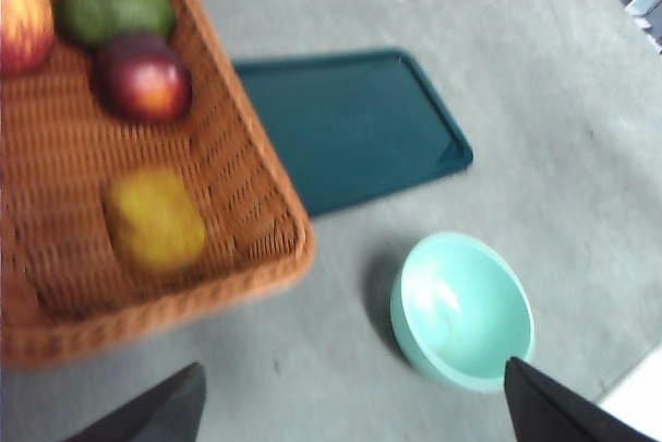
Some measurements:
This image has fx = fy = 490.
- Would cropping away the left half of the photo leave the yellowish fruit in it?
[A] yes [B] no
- [B]
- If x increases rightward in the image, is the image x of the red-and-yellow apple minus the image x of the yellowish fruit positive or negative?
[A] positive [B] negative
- [B]
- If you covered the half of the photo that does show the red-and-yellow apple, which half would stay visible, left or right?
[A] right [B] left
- [A]
